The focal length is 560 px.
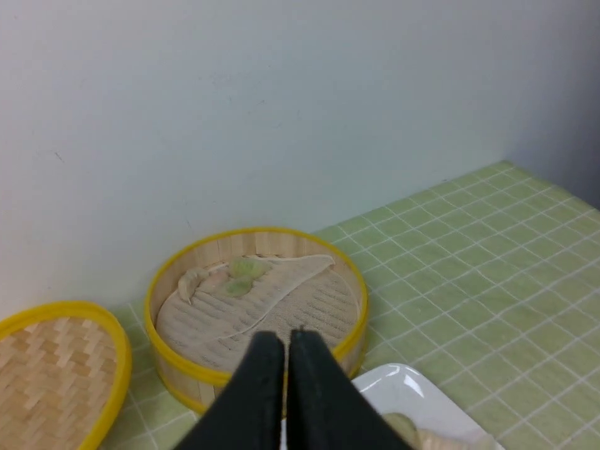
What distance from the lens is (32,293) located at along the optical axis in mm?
655

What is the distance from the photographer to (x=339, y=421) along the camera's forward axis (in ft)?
0.26

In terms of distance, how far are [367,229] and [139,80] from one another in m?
0.42

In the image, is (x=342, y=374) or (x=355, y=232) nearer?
(x=342, y=374)

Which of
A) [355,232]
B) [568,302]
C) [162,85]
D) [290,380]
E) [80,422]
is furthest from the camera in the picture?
[355,232]

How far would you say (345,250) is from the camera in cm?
82.6

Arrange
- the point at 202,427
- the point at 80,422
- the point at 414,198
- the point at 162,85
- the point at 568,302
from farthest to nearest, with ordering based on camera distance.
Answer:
the point at 414,198
the point at 568,302
the point at 162,85
the point at 80,422
the point at 202,427

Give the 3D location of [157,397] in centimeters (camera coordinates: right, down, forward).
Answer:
(-15.6, 18.9, 61.3)

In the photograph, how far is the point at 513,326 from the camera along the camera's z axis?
2.309ft

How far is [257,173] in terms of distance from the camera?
0.74m

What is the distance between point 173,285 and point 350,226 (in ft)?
1.00

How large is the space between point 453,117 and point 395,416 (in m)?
0.50

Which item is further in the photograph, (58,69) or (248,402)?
(58,69)

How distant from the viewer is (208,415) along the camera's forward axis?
8.2 centimetres

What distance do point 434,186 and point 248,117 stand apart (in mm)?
408

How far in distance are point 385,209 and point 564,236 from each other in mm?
263

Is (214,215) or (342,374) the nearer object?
(342,374)

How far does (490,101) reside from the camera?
3.061 ft

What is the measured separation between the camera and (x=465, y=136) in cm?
94.7

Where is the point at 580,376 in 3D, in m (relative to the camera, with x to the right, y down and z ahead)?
(0.310, 0.168, 0.641)

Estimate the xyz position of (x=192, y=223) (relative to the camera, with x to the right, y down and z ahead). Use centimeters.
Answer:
(-14.0, -0.2, 72.9)

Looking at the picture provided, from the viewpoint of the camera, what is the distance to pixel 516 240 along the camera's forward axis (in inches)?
33.20

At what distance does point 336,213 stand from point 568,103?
0.51 metres
